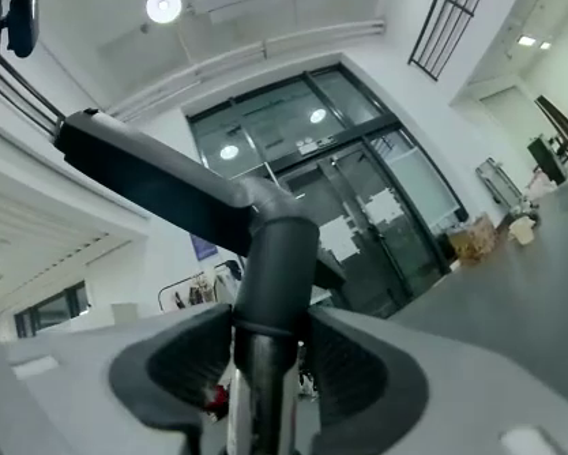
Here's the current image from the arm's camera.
distance camera the spot at pixel <101, 286>
~2.38m

What's the range from the camera to the spot at pixel <264, 142>?
~3.28m

Checking: how far is the spot at pixel <190, 85> from my camera right now?
~2.98m

From this vantage point, how far off is the spot at pixel <300, 172>?
~3.08m

quick q: the spot at pixel <170, 126> under 7.3m from the cam? Yes or no?
yes

